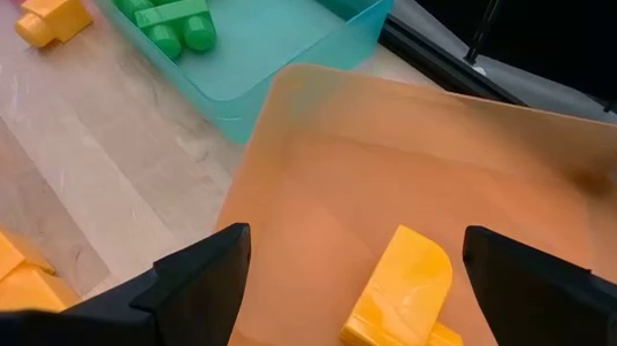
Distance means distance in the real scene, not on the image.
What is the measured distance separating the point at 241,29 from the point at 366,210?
22.3 centimetres

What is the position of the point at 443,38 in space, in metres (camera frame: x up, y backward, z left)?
(0.557, -1.508, -0.560)

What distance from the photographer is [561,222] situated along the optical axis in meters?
0.264

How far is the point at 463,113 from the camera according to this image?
0.823 feet

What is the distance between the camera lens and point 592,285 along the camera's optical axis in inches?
2.59

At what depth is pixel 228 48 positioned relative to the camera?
0.359m

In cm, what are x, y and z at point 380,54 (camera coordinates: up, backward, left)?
(11.3, -35.1, -6.9)

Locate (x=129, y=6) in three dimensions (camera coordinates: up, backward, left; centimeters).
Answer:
(15.5, -35.2, 16.6)

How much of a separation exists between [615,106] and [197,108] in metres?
1.621

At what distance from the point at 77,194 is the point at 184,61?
0.487 feet

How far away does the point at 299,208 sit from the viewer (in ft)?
0.922

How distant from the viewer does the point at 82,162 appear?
307 millimetres

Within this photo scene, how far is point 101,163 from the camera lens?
30.6 cm

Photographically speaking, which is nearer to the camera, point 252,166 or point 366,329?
point 366,329

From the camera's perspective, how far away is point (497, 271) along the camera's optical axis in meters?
0.086

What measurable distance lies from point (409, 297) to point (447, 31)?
1.581 m

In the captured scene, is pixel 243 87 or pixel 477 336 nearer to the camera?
pixel 477 336

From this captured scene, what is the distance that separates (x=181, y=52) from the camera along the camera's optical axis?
1.170 feet

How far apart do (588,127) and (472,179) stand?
3.29 inches

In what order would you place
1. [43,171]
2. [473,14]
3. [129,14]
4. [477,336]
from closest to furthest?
[477,336], [43,171], [129,14], [473,14]

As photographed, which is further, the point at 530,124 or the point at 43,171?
the point at 43,171

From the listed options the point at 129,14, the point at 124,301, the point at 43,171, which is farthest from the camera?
the point at 129,14
